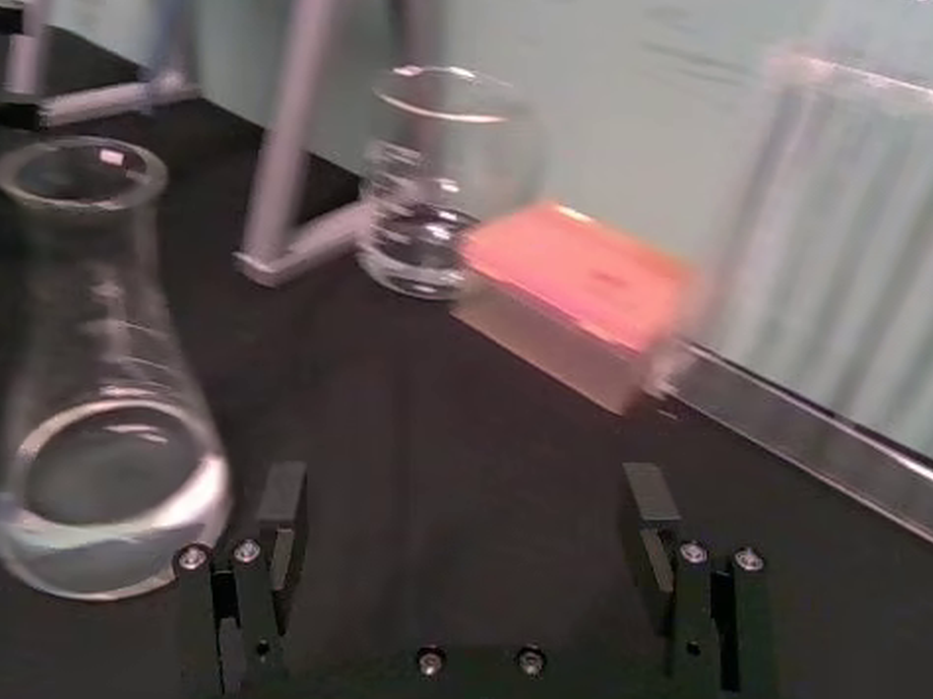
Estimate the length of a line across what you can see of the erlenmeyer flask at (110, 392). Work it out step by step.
Physical size ≈ 15.9 cm
Endpoints: (110, 140), (110, 599)
Size in the image = 599 − 140 = 459 px
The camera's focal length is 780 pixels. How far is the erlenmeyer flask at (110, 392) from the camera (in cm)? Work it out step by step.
Depth = focal length × physical size ÷ size in the image = 780 × 15.9 ÷ 459 = 27.0 cm
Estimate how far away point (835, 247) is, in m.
0.390
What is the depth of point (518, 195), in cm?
51.2
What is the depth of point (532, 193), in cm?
50.6
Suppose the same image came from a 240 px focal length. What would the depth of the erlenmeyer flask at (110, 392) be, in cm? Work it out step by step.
Depth = focal length × physical size ÷ size in the image = 240 × 15.9 ÷ 459 = 8.3 cm
